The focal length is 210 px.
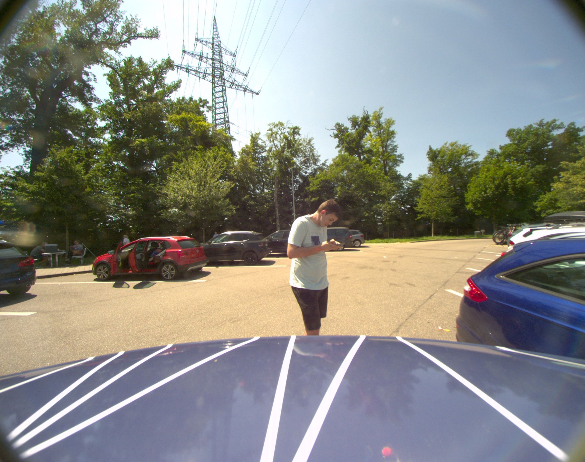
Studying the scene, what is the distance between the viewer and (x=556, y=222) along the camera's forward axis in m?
7.45

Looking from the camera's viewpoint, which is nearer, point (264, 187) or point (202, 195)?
point (202, 195)

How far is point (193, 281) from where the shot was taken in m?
7.18

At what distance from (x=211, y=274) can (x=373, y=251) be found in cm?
1114

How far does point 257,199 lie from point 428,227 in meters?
31.5

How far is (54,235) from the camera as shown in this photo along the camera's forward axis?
640 inches

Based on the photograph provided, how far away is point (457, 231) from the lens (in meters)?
37.8

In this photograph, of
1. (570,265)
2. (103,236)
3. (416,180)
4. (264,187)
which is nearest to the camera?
(570,265)

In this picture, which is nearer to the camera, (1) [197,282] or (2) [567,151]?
(1) [197,282]

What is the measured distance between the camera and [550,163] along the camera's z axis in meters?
43.6

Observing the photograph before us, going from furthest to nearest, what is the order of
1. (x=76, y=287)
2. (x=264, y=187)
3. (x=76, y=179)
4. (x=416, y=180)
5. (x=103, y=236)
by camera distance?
(x=416, y=180) → (x=264, y=187) → (x=103, y=236) → (x=76, y=179) → (x=76, y=287)

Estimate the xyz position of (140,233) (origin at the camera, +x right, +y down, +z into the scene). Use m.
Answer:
(-15.61, 0.01, 20.87)

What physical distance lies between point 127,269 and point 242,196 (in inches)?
669

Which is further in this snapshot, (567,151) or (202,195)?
(567,151)

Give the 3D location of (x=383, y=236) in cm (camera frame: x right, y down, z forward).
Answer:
(1450, 50, 3325)

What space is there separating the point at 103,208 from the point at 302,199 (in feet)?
65.7

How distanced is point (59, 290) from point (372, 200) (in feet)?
98.3

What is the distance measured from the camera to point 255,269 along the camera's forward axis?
9419 mm

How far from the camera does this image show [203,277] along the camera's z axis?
7887mm

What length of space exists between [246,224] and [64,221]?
1371 centimetres

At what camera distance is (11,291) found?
200 inches

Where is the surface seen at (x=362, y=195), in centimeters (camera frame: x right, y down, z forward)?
(896, -496, 2674)

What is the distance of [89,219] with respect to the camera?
13088 millimetres
